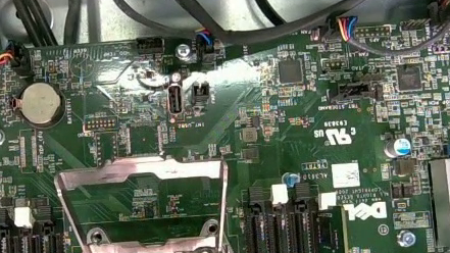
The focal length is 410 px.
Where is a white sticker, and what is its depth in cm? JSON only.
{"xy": [345, 172], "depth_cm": 19.5}
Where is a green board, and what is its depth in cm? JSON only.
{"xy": [281, 111], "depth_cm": 19.7}
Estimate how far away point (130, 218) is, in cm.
19.5
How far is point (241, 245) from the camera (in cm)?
19.3
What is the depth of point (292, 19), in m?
0.212
